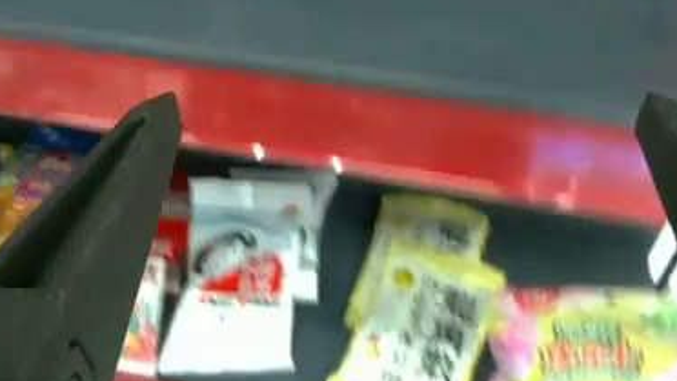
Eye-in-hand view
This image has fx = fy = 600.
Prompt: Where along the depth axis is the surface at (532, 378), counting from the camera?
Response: about 51.7 cm

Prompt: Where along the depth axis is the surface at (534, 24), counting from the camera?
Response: about 31.8 cm

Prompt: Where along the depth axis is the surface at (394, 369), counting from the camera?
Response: about 61.3 cm

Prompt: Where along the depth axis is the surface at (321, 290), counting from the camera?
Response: about 69.7 cm

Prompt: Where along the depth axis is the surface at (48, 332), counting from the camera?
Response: about 7.6 cm

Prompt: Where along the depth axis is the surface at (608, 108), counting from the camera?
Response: about 26.5 cm

